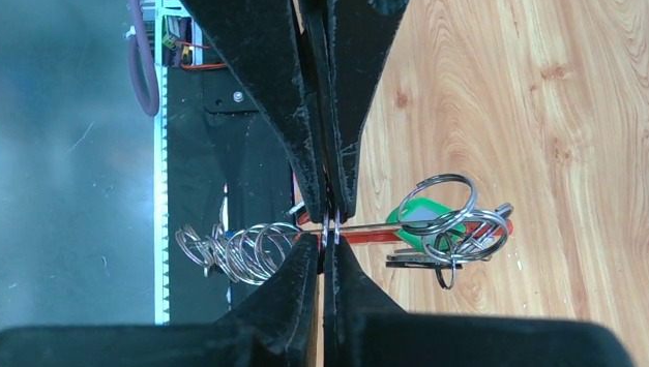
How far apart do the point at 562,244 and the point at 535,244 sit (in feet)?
0.089

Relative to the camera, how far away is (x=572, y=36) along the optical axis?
1.584 feet

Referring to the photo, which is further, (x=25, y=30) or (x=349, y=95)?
(x=25, y=30)

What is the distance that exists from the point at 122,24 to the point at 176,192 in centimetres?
18.9

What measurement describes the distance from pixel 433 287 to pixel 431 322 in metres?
0.402

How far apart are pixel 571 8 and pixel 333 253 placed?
19.85 inches

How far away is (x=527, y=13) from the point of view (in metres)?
0.486

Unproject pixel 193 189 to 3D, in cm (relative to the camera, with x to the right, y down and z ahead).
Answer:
(-12.4, 0.6, 41.9)

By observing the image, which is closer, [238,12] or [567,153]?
[238,12]

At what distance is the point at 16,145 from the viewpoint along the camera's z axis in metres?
0.421

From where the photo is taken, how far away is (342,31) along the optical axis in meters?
0.081

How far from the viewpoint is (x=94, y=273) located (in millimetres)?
399

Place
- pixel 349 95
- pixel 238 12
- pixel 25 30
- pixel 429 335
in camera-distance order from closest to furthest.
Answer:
1. pixel 429 335
2. pixel 238 12
3. pixel 349 95
4. pixel 25 30

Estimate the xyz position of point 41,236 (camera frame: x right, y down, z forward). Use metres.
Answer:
(-0.261, 0.049, 0.404)

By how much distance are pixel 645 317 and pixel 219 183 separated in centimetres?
42.6

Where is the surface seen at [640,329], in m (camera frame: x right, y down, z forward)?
(0.300, 0.139, 0.418)

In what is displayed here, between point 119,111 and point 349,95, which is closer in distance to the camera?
point 349,95

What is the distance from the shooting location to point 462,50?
0.472 metres

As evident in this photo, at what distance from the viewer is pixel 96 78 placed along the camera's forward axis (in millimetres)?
440

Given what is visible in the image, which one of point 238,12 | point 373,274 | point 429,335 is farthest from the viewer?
point 373,274

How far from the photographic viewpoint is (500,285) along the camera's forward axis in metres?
0.419

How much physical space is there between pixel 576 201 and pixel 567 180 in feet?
0.072

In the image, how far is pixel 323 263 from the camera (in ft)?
0.387
